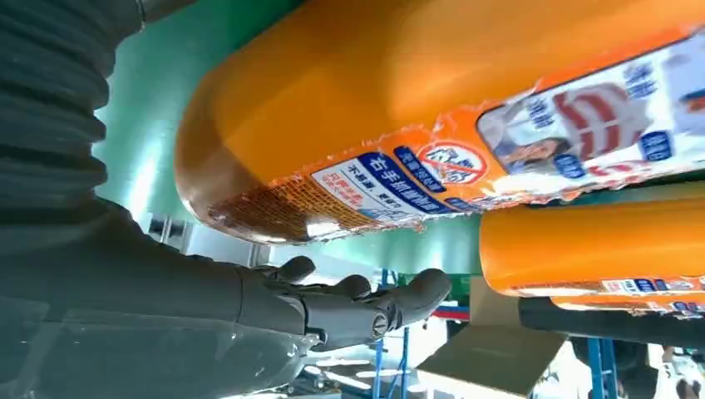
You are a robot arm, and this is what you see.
The spot at pixel (609, 207) or the spot at pixel (603, 332): which one is nearer the camera?
spot at pixel (609, 207)

What is the range offset of the spot at pixel (500, 249) behind the spot at pixel (658, 261)? Give it in cm. Just the number.
6

Would you say the spot at pixel (608, 287) or the spot at pixel (503, 379) is farther from the camera?
spot at pixel (503, 379)

